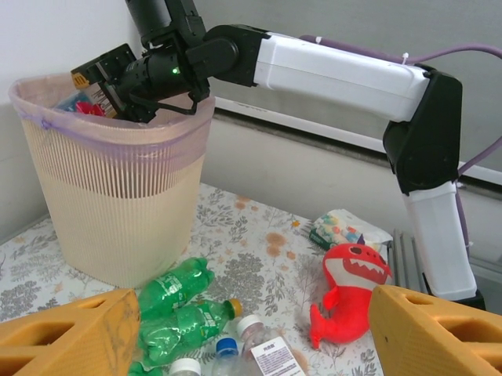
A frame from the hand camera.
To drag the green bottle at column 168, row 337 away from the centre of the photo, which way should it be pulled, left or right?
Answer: left
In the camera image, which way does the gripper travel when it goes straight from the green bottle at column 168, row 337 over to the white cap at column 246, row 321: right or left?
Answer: right
